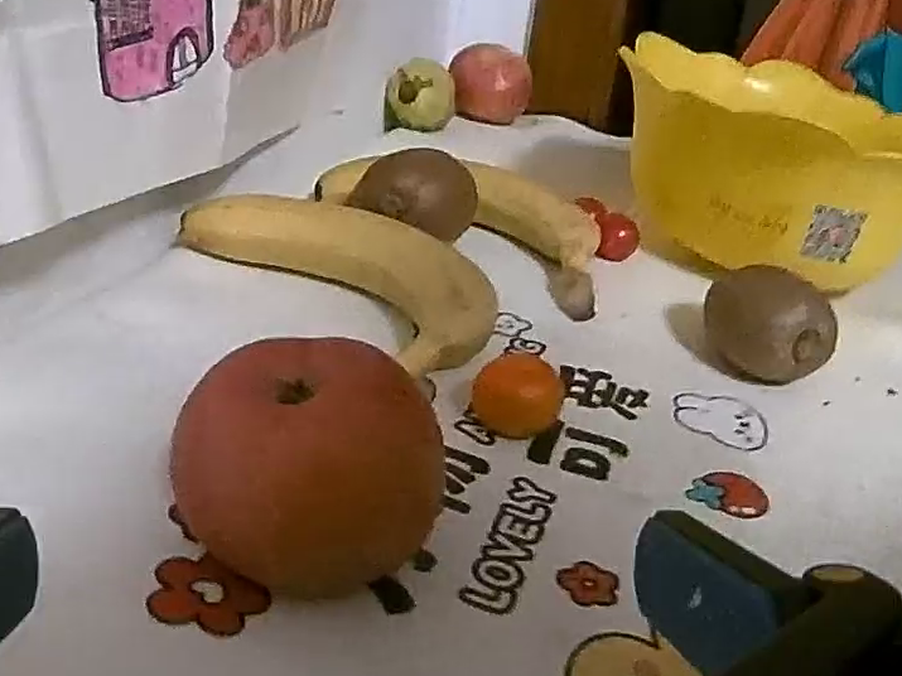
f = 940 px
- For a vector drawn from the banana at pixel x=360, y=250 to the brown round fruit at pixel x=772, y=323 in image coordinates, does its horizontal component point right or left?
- right
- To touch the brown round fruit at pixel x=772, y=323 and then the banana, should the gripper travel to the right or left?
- left
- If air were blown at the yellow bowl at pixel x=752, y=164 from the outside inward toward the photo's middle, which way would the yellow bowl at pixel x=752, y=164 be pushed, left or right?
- left
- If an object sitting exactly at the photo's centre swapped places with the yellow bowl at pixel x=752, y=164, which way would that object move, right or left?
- right
